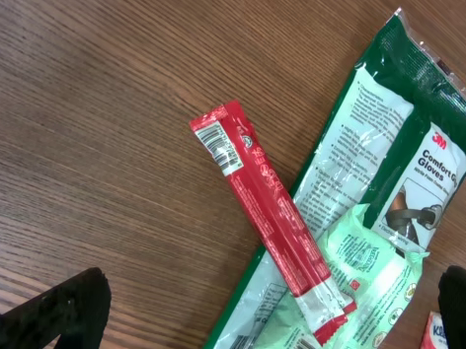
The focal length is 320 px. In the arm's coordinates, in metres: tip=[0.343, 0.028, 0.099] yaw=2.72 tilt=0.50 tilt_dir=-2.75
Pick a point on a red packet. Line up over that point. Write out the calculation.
Red packet: pixel (268, 223)
Going straight down, the gripper lands at: (210, 208)
Error right in the picture ≈ 0.030 m
Error up in the picture ≈ -0.006 m
Picture right, in the arm's axes = (cos(yaw), sin(yaw)) = (cos(2.72), sin(2.72)) = (-0.912, 0.409)
Picture up, in the arm's axes = (-sin(yaw), cos(yaw)) = (-0.409, -0.912)
Move = error right × picture right + error up × picture up = 0.030 × (-0.912, 0.409) + (-0.006) × (-0.409, -0.912) = (-0.025, 0.018) m
Target = tip + move = (0.343, 0.028) + (-0.025, 0.018) = (0.318, 0.046) m
Distance to move = √((-0.025)² + 0.018²) = 0.031 m
Lined up already (within 0.02 m)? 0.031 ≥ 0.02, so no
